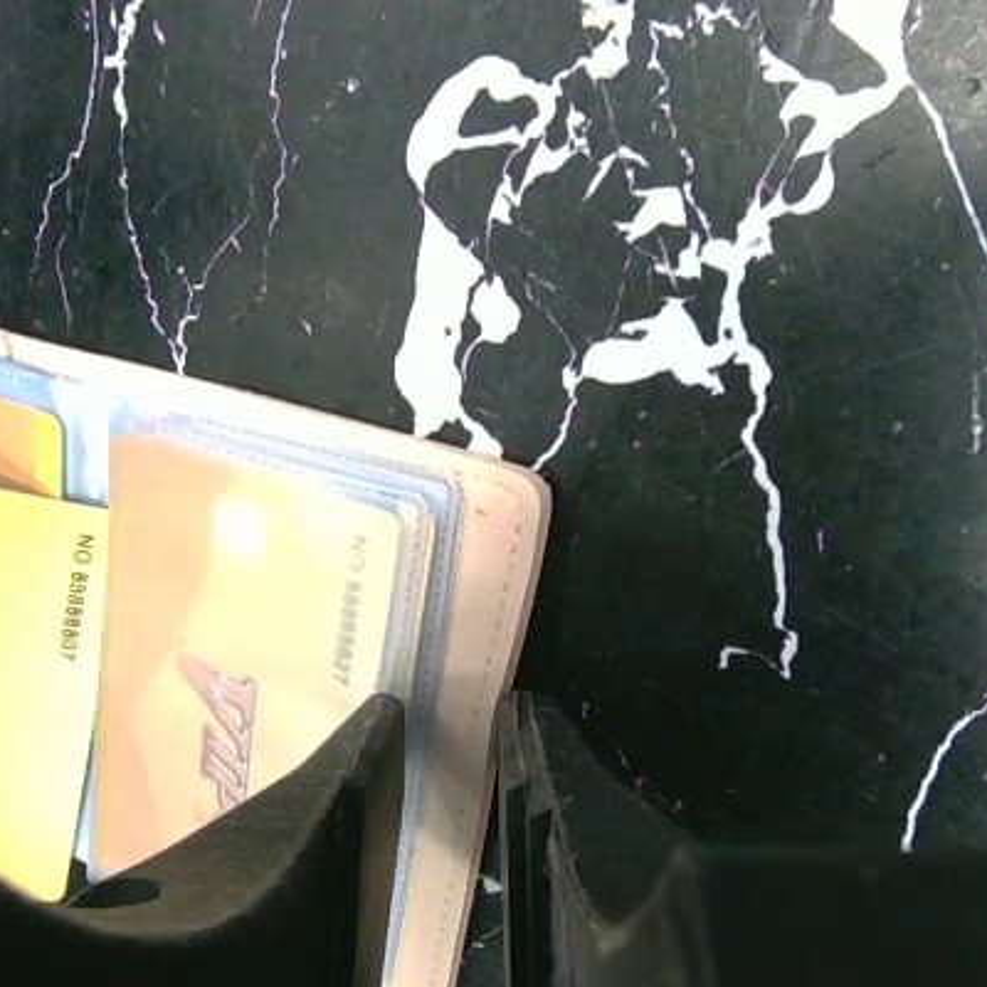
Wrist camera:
1. How far ahead of the fingertips, in the direction they point, is the credit card @ column 252, row 578, in cm? Round it.
2cm
2. Give the horizontal offset in the image from the fingertips to the credit card @ column 252, row 578. (in cm) Round it.
Left by 3cm
